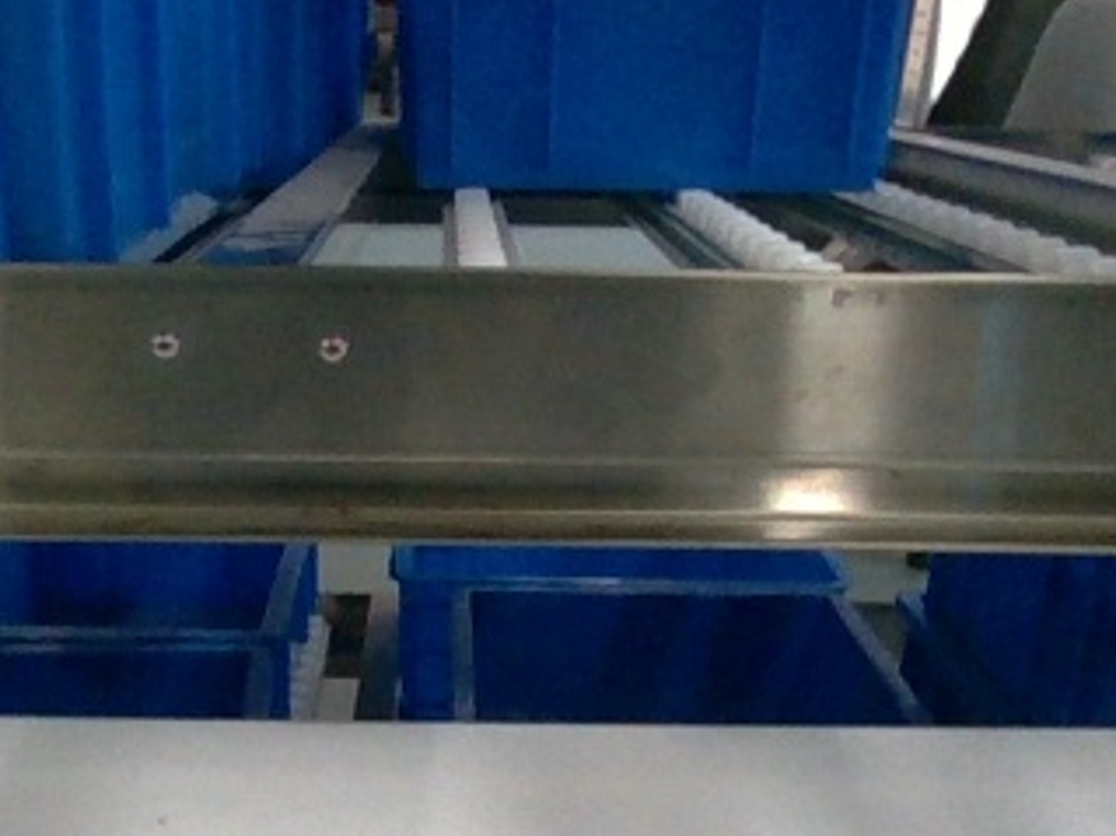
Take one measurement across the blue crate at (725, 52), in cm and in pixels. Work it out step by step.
True size ≈ 32.2 cm
Edge pixels: (404, 52), (900, 52)
Apparent size = 900 - 404 = 496 px
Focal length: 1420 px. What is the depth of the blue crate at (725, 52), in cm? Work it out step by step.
Depth = focal length * true size / apparent size = 1420 * 32.2 / 496 = 92.2 cm
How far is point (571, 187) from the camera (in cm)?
95.0
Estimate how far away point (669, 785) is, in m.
0.54
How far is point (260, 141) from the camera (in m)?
0.85
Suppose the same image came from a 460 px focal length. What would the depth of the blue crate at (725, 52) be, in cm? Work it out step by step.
Depth = focal length * true size / apparent size = 460 * 32.2 / 496 = 29.9 cm
